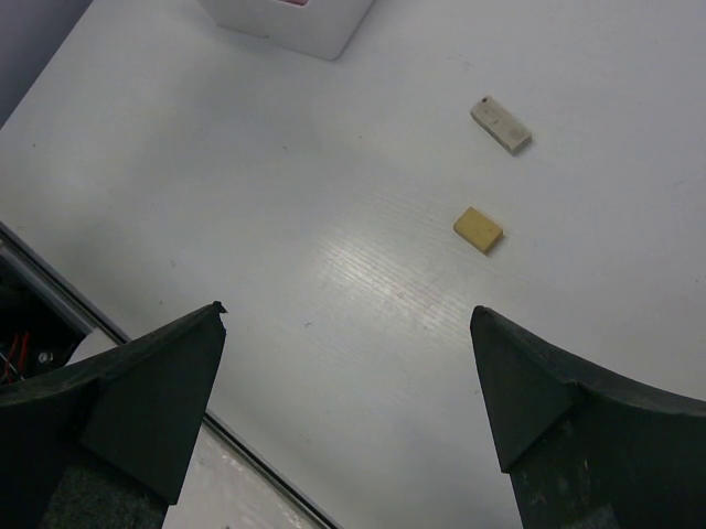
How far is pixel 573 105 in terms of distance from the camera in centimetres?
34.8

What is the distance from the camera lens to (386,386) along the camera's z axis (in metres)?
0.332

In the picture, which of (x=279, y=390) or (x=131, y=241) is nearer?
(x=279, y=390)

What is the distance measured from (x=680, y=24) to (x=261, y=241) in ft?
1.280

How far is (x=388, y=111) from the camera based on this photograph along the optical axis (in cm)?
40.1

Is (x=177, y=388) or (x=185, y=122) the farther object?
(x=185, y=122)

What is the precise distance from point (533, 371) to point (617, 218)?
0.271 meters

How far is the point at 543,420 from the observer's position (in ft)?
0.294

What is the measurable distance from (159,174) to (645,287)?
0.466 m

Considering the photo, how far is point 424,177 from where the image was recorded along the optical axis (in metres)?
0.371

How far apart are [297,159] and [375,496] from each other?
29.9 cm

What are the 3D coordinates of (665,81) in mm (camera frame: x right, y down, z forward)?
(235, -140, 331)

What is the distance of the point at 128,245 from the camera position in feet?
1.493

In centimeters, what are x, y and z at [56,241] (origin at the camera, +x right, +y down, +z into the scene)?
(-35.1, -2.2, 49.1)

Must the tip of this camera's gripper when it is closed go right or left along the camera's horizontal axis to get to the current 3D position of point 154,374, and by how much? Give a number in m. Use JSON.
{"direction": "left", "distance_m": 0.044}

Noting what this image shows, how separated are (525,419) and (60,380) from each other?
0.322 feet

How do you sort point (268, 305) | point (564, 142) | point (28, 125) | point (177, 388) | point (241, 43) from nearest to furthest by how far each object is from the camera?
1. point (177, 388)
2. point (564, 142)
3. point (268, 305)
4. point (241, 43)
5. point (28, 125)

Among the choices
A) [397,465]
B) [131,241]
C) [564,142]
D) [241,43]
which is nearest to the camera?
[397,465]

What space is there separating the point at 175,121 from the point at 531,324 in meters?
0.426

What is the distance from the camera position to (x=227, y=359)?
1.250 ft

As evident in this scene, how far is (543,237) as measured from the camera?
1.072 ft

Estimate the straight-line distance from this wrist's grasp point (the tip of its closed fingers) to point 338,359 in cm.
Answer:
21.0

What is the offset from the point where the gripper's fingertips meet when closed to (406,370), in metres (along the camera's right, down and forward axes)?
(0.039, 0.065, 0.182)

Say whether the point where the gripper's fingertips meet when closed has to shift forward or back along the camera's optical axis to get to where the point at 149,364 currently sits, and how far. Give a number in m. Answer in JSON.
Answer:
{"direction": "back", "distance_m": 0.050}

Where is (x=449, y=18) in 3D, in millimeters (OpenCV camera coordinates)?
(83, -233, 410)

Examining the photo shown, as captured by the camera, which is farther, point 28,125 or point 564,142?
point 28,125

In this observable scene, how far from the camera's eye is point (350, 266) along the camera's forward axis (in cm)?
36.9
